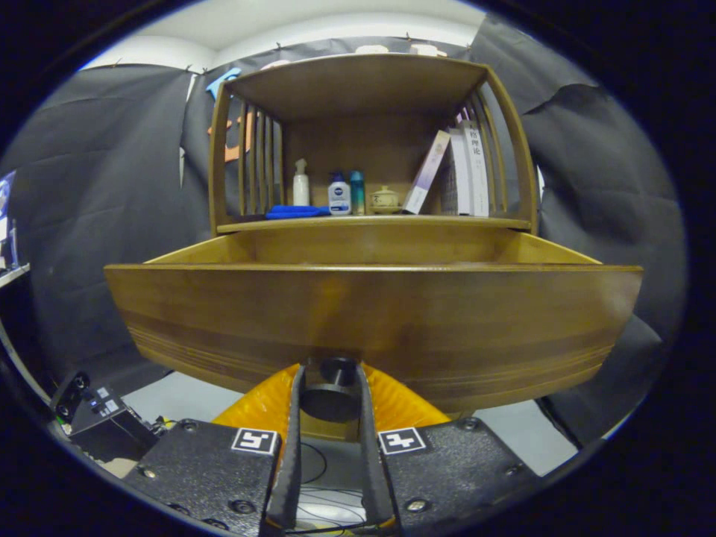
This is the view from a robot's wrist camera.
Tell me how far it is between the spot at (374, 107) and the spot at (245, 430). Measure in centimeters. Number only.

77.2

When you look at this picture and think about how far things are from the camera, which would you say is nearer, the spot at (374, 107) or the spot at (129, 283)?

spot at (129, 283)

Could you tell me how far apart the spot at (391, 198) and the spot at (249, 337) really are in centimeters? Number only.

52.4

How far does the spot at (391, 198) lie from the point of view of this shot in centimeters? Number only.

57.9

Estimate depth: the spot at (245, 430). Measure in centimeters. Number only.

6.1

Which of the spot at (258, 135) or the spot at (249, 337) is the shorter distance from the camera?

spot at (249, 337)

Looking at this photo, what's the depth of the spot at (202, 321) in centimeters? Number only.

15.6

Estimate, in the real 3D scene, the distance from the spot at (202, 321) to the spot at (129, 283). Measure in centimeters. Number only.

10.5

